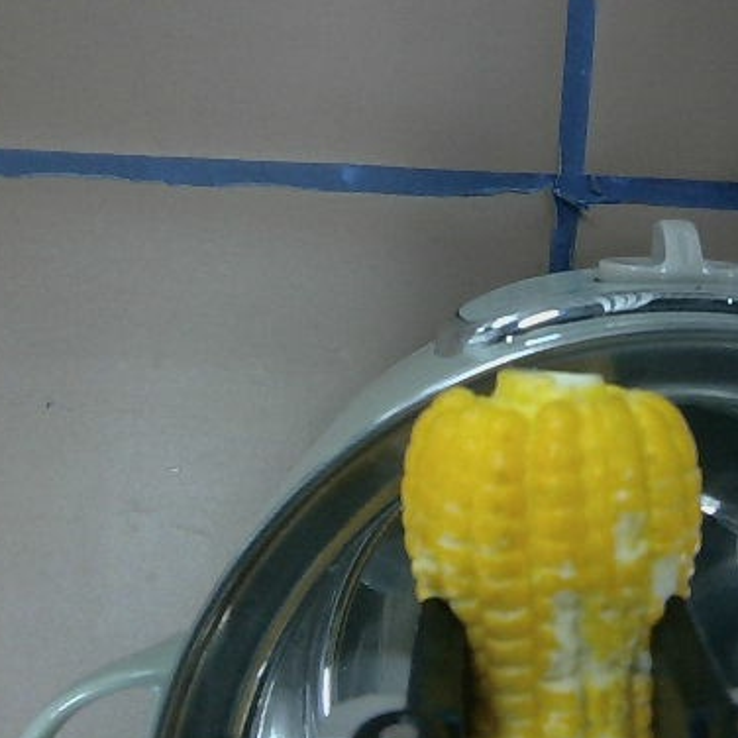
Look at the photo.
tool tip to the corn at [554, 503] ... 3.3 centimeters
the pot at [672, 315] from gripper fingertips ... 7.5 centimeters
